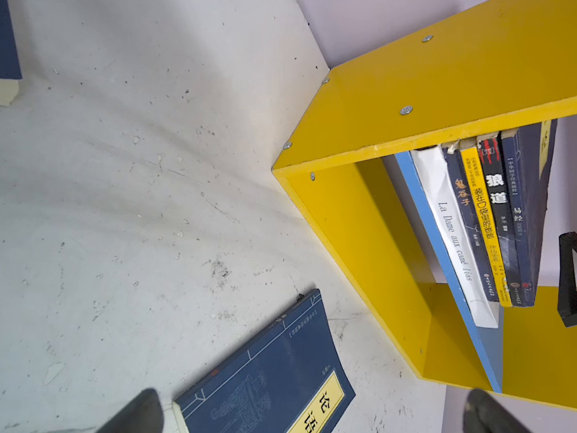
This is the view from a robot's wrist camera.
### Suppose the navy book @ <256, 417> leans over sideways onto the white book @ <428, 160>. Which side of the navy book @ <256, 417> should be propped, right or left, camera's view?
right

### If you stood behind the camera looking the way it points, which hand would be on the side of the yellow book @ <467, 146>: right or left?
right

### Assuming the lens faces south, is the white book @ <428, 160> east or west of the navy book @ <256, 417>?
west

